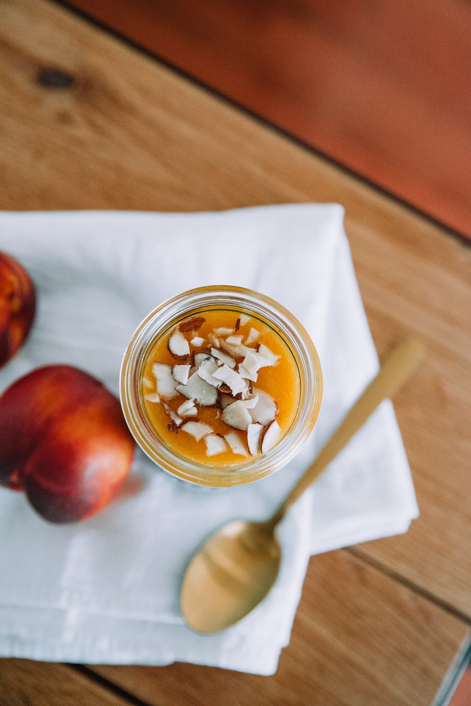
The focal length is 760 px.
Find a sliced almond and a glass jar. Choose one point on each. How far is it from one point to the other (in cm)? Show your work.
Sliced almond: pixel (198, 390), depth ≈ 32.5 cm
Glass jar: pixel (237, 306), depth ≈ 34.8 cm
Gap across the image ≈ 4.1 cm
Depth gap = 34.8 − 32.5 = 2.3 cm
Straight-line distance = √(gap across the image² + depth gap²) = √(4.1² + 2.3²) = 4.7 cm
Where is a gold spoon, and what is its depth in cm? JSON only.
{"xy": [255, 542], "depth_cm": 36.4}
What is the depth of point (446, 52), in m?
0.404
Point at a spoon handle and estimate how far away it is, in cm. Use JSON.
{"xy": [360, 413], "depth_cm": 35.7}
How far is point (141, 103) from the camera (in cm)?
38.9
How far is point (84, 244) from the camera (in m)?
0.368
